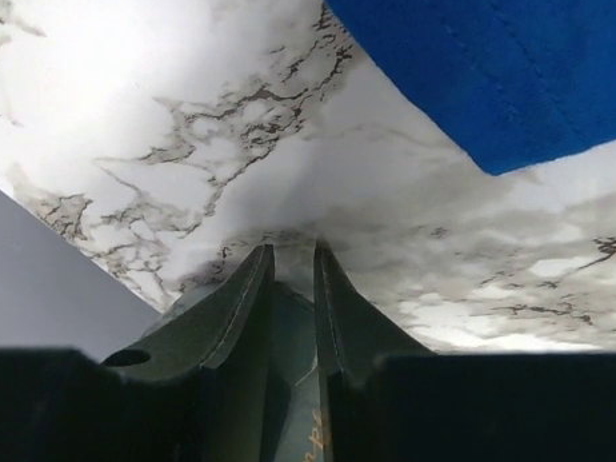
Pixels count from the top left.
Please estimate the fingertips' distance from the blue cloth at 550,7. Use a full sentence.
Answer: The blue cloth at 550,7 lies roughly 9.6 cm from the fingertips.
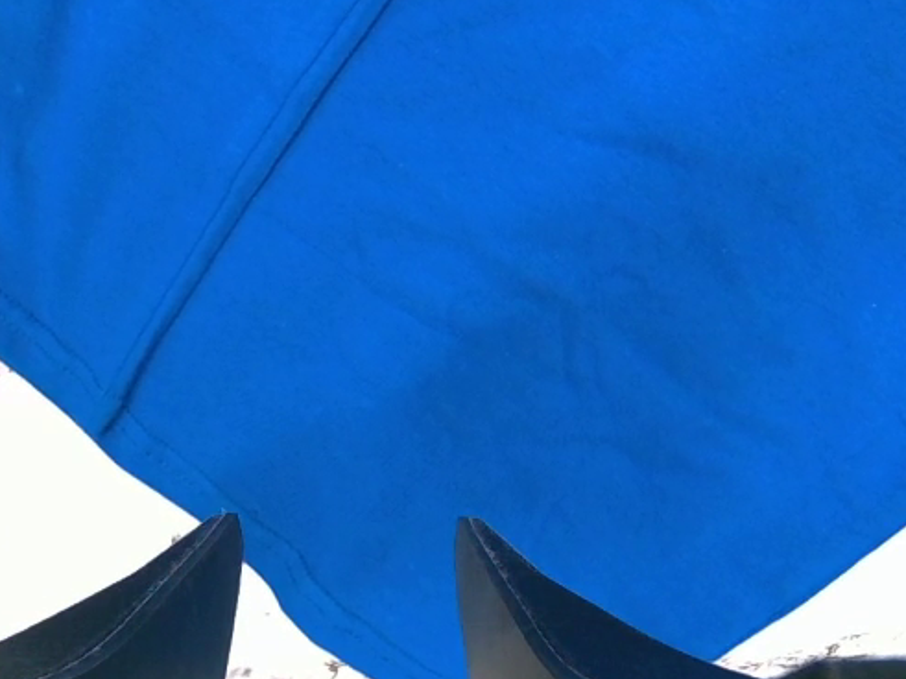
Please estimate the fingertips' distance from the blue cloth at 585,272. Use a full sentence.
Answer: The blue cloth at 585,272 lies roughly 11.3 cm from the fingertips.
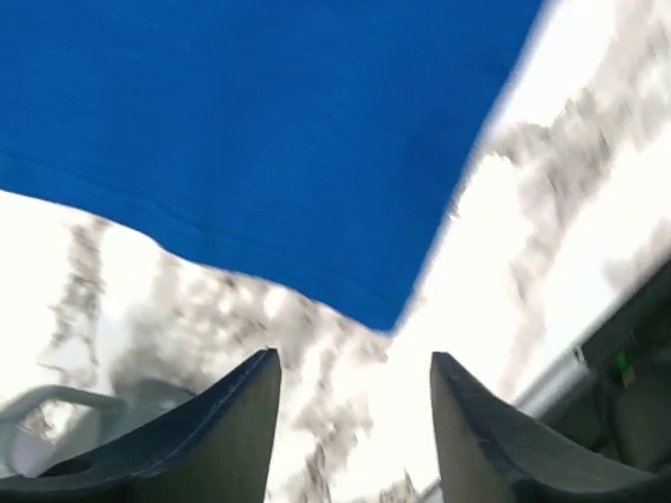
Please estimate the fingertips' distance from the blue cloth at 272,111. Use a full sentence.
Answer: The blue cloth at 272,111 lies roughly 12.2 cm from the fingertips.
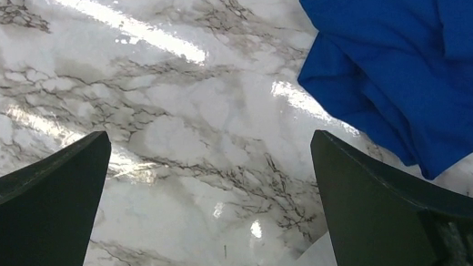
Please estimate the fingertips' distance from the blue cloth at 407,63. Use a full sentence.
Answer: The blue cloth at 407,63 lies roughly 22.2 cm from the fingertips.
